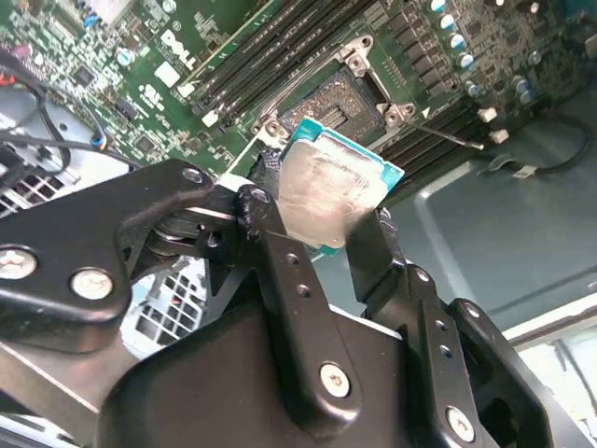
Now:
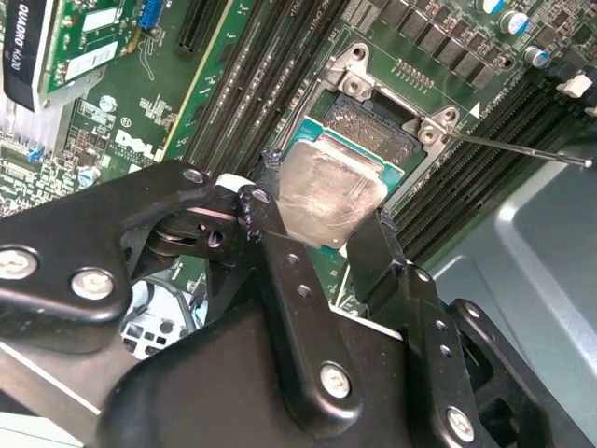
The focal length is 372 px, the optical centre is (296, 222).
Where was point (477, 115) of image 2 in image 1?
[425, 116]
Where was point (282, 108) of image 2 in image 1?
[300, 60]
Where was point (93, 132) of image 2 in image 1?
[145, 24]
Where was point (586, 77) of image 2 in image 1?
[494, 111]
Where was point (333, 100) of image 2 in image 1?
[337, 69]
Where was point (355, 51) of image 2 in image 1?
[364, 40]
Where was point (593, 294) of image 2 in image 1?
[463, 245]
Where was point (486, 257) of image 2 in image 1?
[403, 220]
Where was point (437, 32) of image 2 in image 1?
[419, 47]
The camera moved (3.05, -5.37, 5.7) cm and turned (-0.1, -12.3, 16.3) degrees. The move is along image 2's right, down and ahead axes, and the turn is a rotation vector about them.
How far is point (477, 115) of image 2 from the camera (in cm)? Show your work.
Same point in image 1: (425, 116)
Lens distortion: small
With the camera's turn undone = (425, 116) rotated by (0.1, 12.3, -16.3) degrees = (482, 58)
Shift in y = 58 - 115 = -57 px
Pixels from centre = 58 - 222 = -164 px
Depth = (focal length × move down - pixels from centre × move ahead) / shift = (372 × (-5.37) - (-164) × 5.7) / (-57) = (-1997.64 - (-934.8)) / (-57) = -1062.84 / (-57) = 18.6 cm
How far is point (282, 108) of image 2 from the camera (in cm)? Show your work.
Same point in image 1: (300, 60)
Lens distortion: small
With the camera's turn undone = (300, 60) rotated by (0.1, 12.3, -16.3) degrees = (333, 51)
Shift in y = 51 - 108 = -57 px
Pixels from centre = 51 - 222 = -171 px
Depth = (focal length × move down - pixels from centre × move ahead) / shift = (372 × (-5.37) - (-171) × 5.7) / (-57) = (-1997.64 - (-974.7)) / (-57) = -1022.94 / (-57) = 17.9 cm
